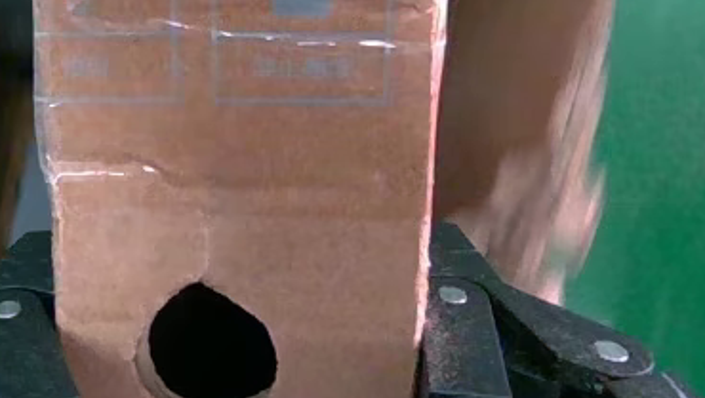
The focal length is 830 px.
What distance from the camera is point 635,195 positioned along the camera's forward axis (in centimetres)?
50.1

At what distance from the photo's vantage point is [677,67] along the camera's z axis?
0.499 m

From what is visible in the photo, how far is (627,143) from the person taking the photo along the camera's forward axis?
49.8cm

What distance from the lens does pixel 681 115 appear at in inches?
19.74
